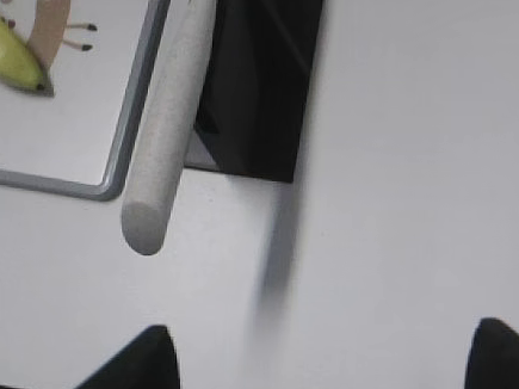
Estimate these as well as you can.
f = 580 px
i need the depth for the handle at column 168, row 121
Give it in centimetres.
24.6 cm

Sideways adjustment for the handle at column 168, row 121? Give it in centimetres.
Left 6.3 cm

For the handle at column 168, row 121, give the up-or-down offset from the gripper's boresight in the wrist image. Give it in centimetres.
Up 1.9 cm

